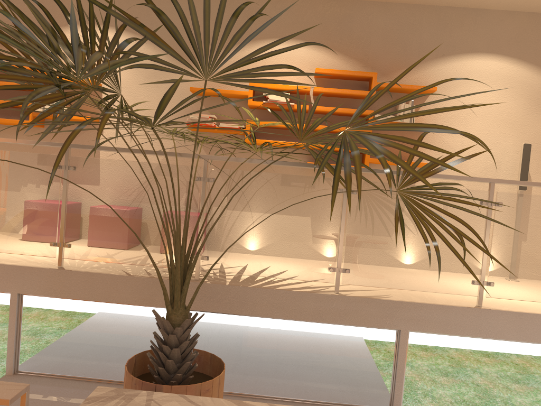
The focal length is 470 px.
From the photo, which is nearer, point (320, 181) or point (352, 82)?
point (320, 181)

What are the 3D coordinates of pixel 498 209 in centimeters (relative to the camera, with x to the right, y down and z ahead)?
(157, 5, 323)

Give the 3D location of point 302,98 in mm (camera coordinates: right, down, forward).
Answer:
(324, -1040, 4668)

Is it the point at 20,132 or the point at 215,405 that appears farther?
the point at 20,132

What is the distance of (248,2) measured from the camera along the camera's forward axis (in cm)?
186

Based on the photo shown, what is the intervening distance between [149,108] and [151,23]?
842 mm

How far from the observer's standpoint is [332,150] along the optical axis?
1.86 meters

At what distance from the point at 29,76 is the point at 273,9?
2.92 meters

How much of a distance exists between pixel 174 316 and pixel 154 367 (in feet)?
1.85

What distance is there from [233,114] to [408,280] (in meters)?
2.42

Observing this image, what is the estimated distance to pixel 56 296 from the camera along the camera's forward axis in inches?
132

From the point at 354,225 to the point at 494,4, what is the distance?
2.81m

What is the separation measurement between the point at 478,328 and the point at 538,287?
1.64ft

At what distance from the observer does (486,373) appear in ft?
10.8

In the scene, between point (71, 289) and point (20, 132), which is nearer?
point (71, 289)

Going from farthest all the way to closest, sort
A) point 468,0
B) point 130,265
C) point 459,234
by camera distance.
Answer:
point 468,0
point 130,265
point 459,234

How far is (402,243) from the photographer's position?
3265 mm

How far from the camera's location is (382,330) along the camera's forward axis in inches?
130

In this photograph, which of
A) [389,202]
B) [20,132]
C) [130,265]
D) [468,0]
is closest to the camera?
[389,202]

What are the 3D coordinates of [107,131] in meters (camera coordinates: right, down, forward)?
(-1.66, -0.73, 4.76)

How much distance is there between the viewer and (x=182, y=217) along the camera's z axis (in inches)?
131

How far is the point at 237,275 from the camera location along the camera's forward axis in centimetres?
364

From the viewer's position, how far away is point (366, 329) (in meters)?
3.31
